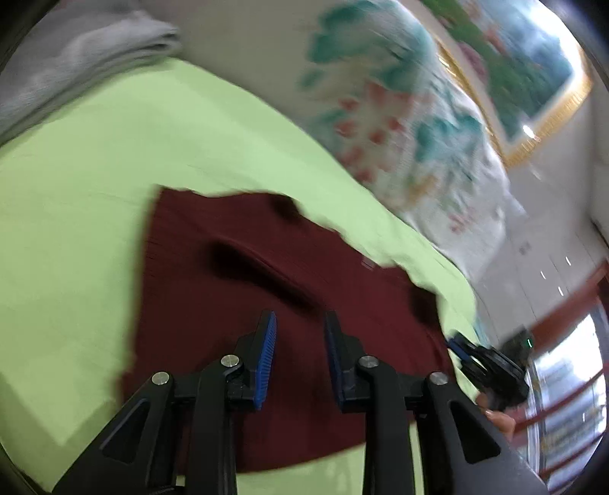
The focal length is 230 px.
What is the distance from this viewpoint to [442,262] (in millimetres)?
660

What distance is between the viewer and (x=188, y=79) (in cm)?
25.7

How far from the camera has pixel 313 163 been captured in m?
0.386

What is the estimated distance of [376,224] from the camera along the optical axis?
0.457m

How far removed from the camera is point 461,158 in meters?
0.494

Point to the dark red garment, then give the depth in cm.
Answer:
(236,297), 17.2 cm

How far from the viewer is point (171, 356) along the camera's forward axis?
0.407 ft

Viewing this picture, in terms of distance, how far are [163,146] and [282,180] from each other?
6.50 inches

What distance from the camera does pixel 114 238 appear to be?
13.6cm

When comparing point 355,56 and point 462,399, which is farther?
point 355,56

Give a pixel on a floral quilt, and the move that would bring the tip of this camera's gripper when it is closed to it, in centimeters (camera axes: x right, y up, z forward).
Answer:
(400,126), offset (20.4, 29.6, 26.2)

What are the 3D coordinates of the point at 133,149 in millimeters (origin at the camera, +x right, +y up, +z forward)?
(-165, 106, 174)

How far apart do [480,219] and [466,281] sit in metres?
0.262

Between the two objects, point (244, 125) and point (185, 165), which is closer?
point (185, 165)

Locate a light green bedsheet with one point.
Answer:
[95, 198]

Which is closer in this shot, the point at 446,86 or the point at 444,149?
the point at 446,86

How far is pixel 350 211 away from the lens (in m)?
0.407

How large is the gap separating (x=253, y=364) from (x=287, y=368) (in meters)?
0.104

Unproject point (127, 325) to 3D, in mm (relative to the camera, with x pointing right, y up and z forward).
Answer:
(-113, -46, 119)

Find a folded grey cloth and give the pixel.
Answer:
[76, 57]

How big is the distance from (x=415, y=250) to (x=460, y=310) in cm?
32.9
